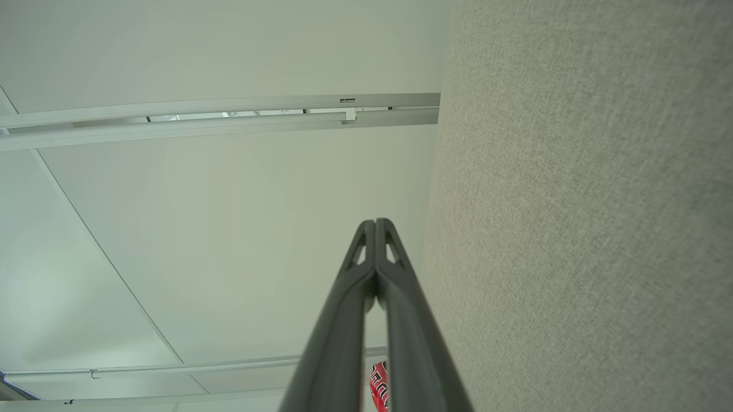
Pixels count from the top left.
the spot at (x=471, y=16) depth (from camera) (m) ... 0.267
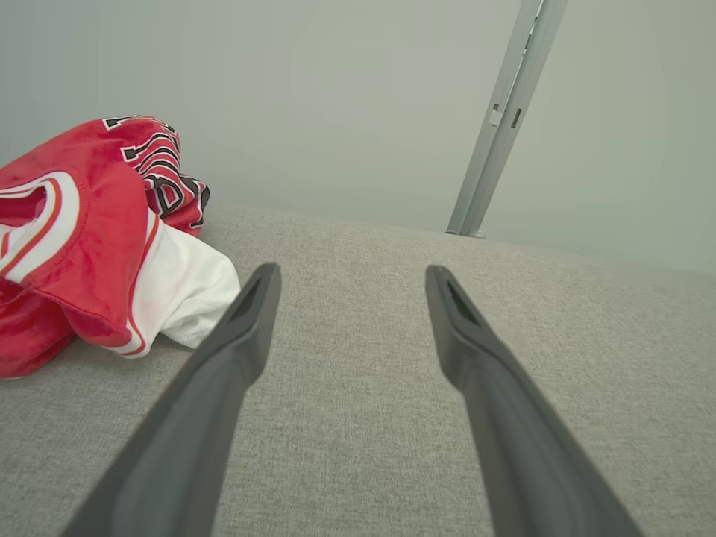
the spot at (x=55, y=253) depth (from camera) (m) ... 0.185
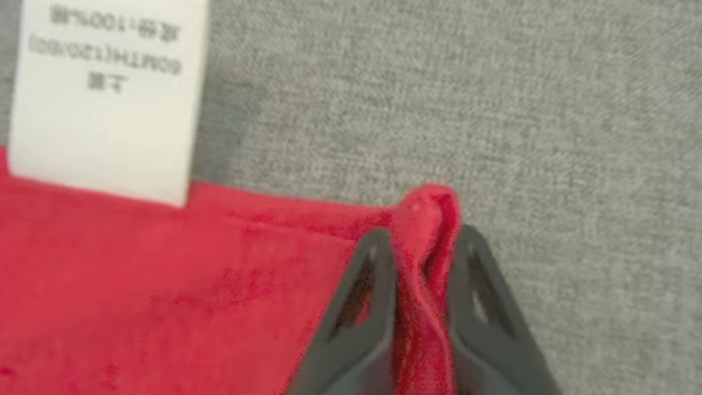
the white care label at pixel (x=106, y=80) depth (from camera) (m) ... 0.096
